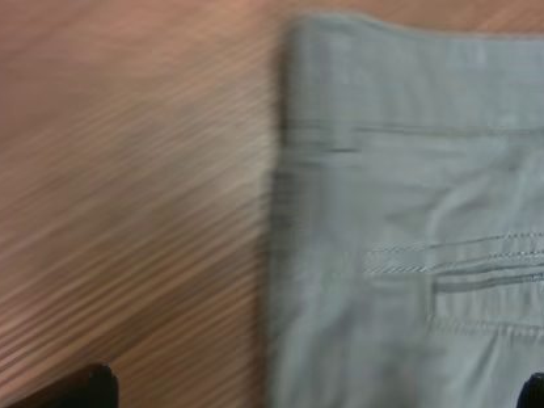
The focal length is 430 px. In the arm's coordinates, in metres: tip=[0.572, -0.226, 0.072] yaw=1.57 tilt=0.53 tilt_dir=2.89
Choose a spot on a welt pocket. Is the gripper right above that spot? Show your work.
Welt pocket: at (530, 274)
Going straight down, the gripper lands at: (289, 331)
Error right in the image ≈ 0.106 m
Error up in the image ≈ 0.023 m
Image right, in the arm's axes = (cos(yaw), sin(yaw)) = (cos(1.57), sin(1.57)) = (0.001, 1.000)
Image up, in the arm's axes = (-sin(yaw), cos(yaw)) = (-1.000, 0.001)
Move = error right × image right + error up × image up = 0.106 × (0.001, 1.000) + 0.023 × (-1.000, 0.001) = (-0.023, 0.106) m
Goal = tip + move = (0.572, -0.226) + (-0.023, 0.106) = (0.549, -0.120) m
Length of the move = √((-0.023)² + 0.106²) = 0.108 m
Lined up (within 0.02 m)? 0.108 ≥ 0.02, so no
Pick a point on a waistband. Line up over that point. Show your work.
Waistband: at (464, 59)
Going straight down, the gripper lands at: (289, 331)
Error right in the image ≈ 0.075 m
Error up in the image ≈ 0.118 m
Image right, in the arm's axes = (cos(yaw), sin(yaw)) = (cos(1.57), sin(1.57)) = (0.001, 1.000)
Image up, in the arm's axes = (-sin(yaw), cos(yaw)) = (-1.000, 0.001)
Move = error right × image right + error up × image up = 0.075 × (0.001, 1.000) + 0.118 × (-1.000, 0.001) = (-0.118, 0.075) m
Goal = tip + move = (0.572, -0.226) + (-0.118, 0.075) = (0.454, -0.151) m
Length of the move = √((-0.118)² + 0.075²) = 0.140 m
Lined up before the move (within 0.02 m)? 0.140 ≥ 0.02, so no
